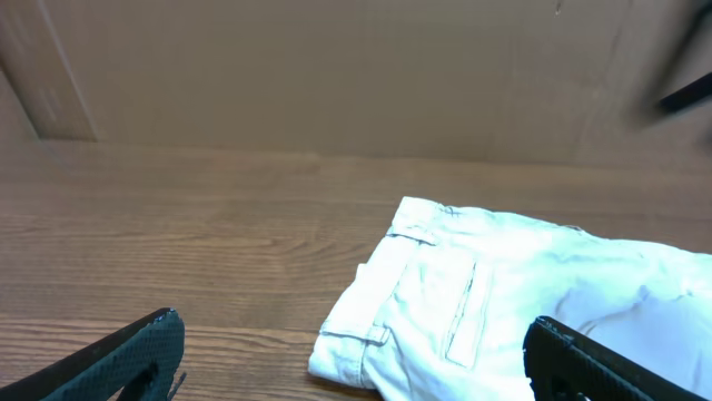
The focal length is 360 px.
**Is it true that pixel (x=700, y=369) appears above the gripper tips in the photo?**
No.

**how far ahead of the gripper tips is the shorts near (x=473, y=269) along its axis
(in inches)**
The shorts near (x=473, y=269): 7.7 inches.

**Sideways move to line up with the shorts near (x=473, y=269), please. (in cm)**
10.5 centimetres right, roughly.

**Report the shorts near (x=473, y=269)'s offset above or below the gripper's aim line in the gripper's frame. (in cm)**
You'd move 12.6 centimetres down.

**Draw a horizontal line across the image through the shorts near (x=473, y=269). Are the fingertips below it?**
Yes.

